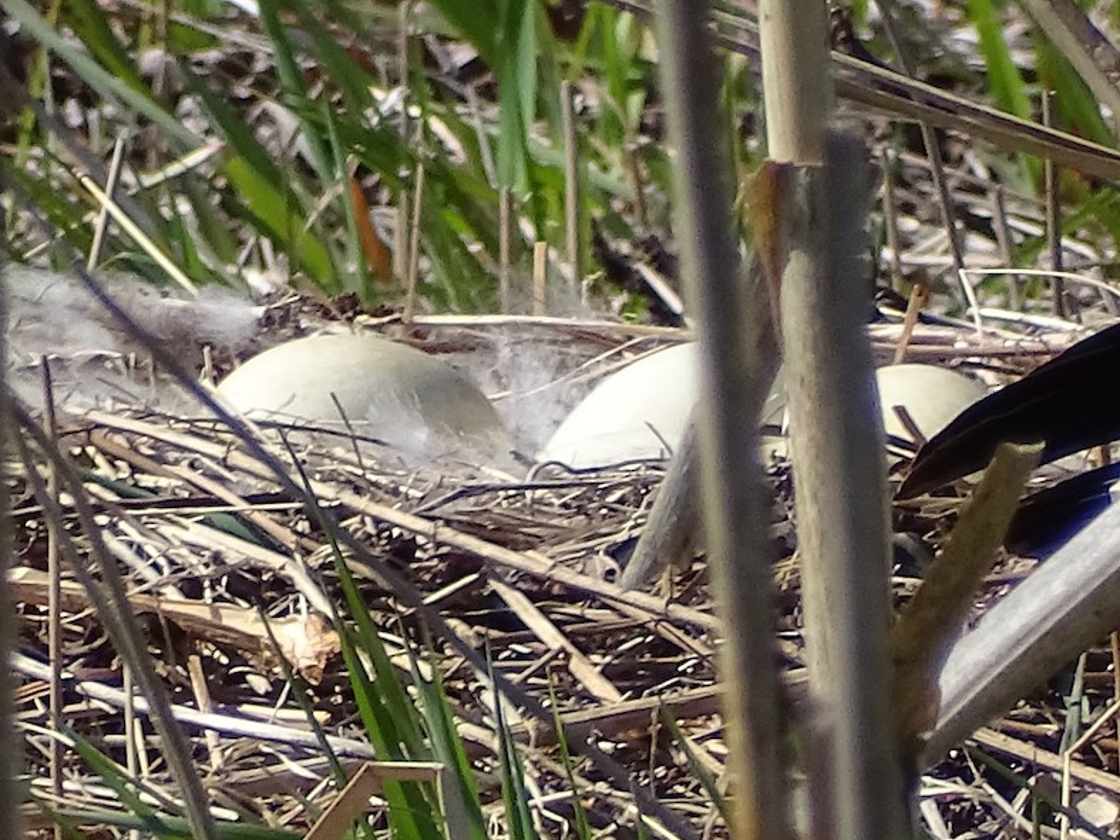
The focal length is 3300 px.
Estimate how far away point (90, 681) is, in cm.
81.9
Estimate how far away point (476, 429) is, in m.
0.967
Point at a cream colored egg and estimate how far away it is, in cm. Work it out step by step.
Location: (365, 392)
Edges: (224, 379), (501, 420)
Size in pixels = √((501 − 224)² + (420 − 379)²) = 280 px
Actual size ≈ 8.1 cm
Depth = focal length × actual size ÷ size in pixels = 3300 × 8.1 ÷ 280 = 95.5 cm
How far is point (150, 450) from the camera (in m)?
0.928
